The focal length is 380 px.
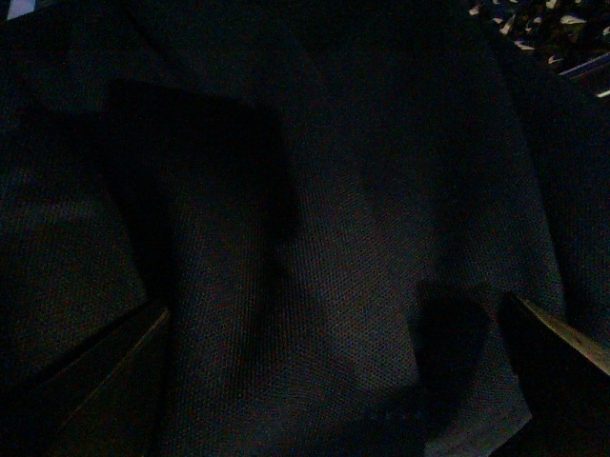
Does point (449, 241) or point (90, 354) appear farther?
point (449, 241)

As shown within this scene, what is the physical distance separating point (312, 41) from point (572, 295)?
4.09 inches

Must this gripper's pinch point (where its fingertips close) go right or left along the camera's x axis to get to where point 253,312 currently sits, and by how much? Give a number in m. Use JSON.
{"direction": "left", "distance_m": 0.022}

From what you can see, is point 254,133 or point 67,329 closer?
point 67,329

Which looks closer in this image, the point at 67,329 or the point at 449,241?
the point at 67,329

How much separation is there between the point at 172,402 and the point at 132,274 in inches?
1.23

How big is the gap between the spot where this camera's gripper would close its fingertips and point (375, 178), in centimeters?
3.5

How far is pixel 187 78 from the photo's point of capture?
106 mm

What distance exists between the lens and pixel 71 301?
0.08m

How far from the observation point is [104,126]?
0.331 feet

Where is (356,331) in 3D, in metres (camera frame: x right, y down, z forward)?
(0.012, 0.022, 0.084)

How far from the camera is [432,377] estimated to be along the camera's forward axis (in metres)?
0.10

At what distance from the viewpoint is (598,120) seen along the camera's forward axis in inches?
4.32

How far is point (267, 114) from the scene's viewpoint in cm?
10.1

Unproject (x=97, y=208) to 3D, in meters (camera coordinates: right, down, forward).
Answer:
(-0.051, -0.006, 0.093)

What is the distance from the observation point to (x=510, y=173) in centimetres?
10.3

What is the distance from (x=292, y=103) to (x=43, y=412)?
0.277 ft

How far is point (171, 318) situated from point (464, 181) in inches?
3.33

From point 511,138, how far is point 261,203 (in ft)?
0.23

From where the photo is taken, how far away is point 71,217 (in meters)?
0.09

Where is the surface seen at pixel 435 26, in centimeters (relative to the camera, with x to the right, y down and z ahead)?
(4.2, -6.7, 12.2)

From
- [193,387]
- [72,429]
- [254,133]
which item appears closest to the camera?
[72,429]

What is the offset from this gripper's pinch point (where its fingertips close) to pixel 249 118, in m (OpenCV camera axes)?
(-0.025, -0.050, 0.001)

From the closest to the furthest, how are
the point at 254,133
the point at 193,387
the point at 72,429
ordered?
the point at 72,429
the point at 193,387
the point at 254,133

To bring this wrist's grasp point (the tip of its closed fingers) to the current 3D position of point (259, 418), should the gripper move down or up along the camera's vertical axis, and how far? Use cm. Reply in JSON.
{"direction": "down", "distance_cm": 2.1}

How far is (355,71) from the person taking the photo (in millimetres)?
115

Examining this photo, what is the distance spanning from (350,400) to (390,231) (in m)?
0.04
